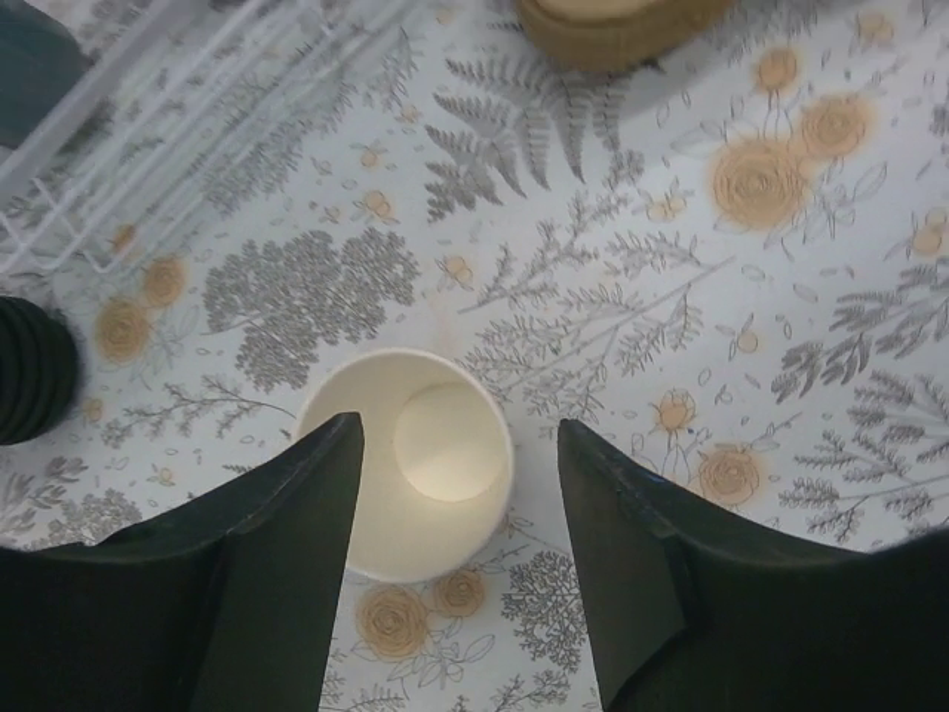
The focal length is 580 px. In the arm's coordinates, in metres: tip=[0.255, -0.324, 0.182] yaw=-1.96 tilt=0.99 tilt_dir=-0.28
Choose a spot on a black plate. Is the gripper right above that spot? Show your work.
Black plate: at (24, 340)
Spot straight below the gripper: (510, 426)
Error right in the picture ≈ -0.268 m
Error up in the picture ≈ 0.046 m
Picture right, in the arm's axes = (cos(yaw), sin(yaw)) = (cos(-1.96), sin(-1.96)) = (-0.379, -0.925)
Picture up, in the arm's axes = (-sin(yaw), cos(yaw)) = (0.925, -0.379)
Move = error right × picture right + error up × picture up = -0.268 × (-0.379, -0.925) + 0.046 × (0.925, -0.379) = (0.144, 0.230) m
New position = tip + move = (0.255, -0.324) + (0.144, 0.230) = (0.399, -0.094) m
Distance to move = √(0.144² + 0.230²) = 0.271 m
Lined up (within 0.02 m)? 0.271 ≥ 0.02, so no
